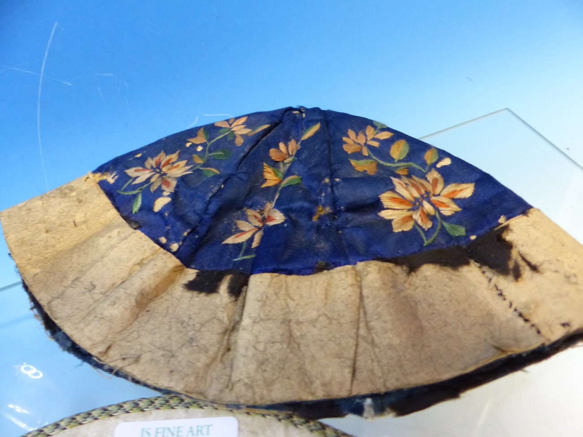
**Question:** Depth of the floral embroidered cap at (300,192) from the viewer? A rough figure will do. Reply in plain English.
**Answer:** The floral embroidered cap at (300,192) sits 28cm from the camera.

